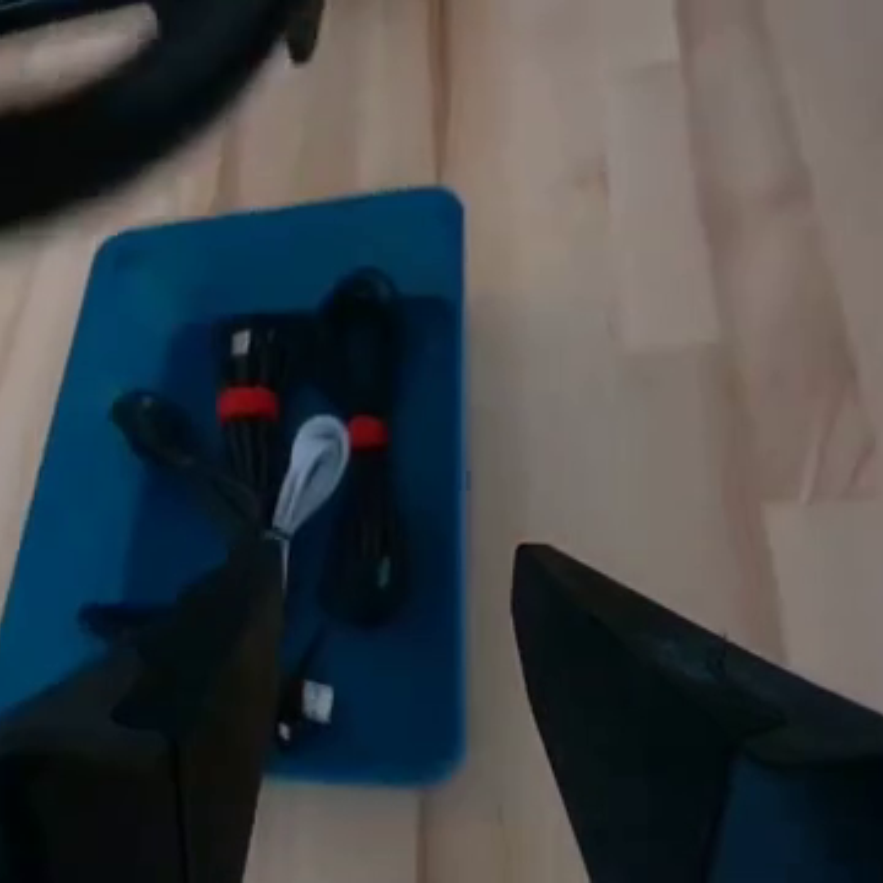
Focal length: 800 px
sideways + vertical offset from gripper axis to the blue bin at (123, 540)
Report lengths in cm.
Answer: 11.8 cm to the left, 12.1 cm down
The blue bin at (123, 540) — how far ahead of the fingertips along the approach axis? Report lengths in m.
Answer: 0.258 m
